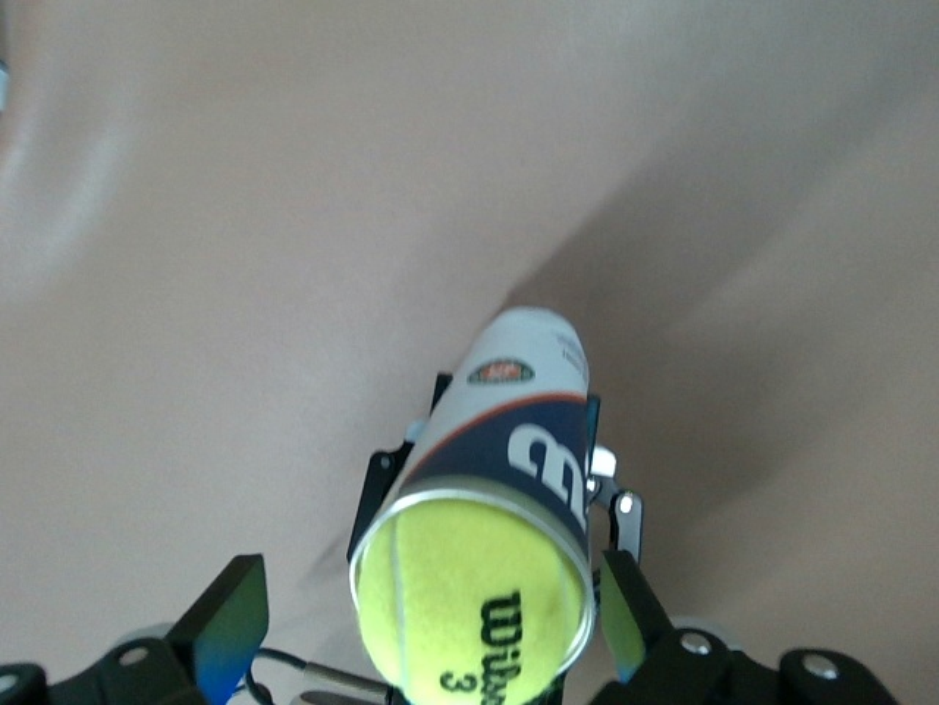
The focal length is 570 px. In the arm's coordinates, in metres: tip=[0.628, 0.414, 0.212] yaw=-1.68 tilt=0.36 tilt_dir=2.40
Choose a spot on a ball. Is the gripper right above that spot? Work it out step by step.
Ball: pixel (477, 608)
Where the gripper would land: (435, 561)
Gap right in the image ~ 0.014 m
Gap up in the image ~ -0.002 m
Image right, in the arm's axes = (cos(yaw), sin(yaw)) = (cos(-1.68), sin(-1.68)) = (-0.109, -0.994)
Image up, in the arm's axes = (-sin(yaw), cos(yaw)) = (0.994, -0.109)
Move = gap right * image right + gap up * image up = 0.014 * (-0.109, -0.994) + (-0.002) * (0.994, -0.109) = (-0.004, -0.014) m
New position = tip + move = (0.628, 0.414) + (-0.004, -0.014) = (0.624, 0.400) m
Distance to move = sqrt((-0.004)**2 + (-0.014)**2) = 0.015 m
Lined up (within 0.02 m)? 0.015 < 0.02, so yes
